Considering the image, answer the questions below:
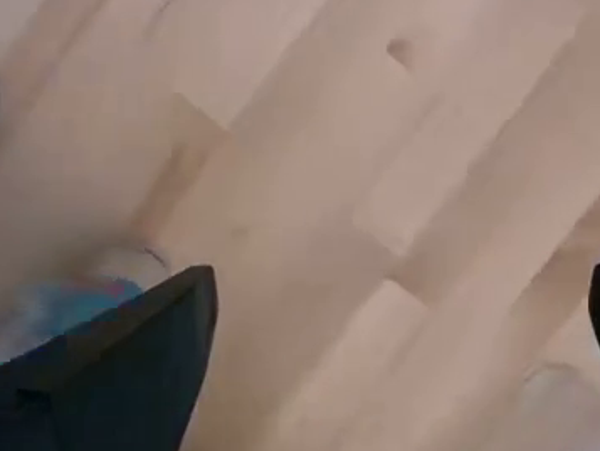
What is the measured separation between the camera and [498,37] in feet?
1.119

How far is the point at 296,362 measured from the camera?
1.275 feet

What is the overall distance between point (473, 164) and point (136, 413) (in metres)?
0.324

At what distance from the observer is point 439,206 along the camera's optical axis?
0.369 metres

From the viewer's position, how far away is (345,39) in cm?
33.4

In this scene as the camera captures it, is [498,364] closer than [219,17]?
No

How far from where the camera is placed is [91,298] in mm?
299

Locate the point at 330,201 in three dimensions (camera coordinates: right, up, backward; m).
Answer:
(0.021, 0.016, -0.361)

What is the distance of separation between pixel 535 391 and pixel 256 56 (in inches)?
12.71

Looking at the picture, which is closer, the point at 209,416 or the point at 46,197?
the point at 46,197

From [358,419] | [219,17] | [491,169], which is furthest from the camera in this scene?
[358,419]

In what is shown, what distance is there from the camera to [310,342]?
38.6cm

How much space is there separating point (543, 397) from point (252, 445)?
0.226 m

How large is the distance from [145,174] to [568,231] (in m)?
0.296

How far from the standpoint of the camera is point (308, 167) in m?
0.353

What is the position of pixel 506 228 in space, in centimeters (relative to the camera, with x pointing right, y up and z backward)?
(14.8, -0.2, -37.8)

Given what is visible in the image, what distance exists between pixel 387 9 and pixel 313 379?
0.837 ft

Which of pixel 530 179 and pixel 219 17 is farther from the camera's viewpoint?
pixel 530 179

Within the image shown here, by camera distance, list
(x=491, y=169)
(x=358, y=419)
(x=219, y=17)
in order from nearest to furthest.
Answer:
1. (x=219, y=17)
2. (x=491, y=169)
3. (x=358, y=419)

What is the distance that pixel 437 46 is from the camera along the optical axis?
339mm

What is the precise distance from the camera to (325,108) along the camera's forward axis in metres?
0.344

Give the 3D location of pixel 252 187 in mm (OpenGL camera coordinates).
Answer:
(-29, 24, -354)

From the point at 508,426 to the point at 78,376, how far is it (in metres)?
0.424
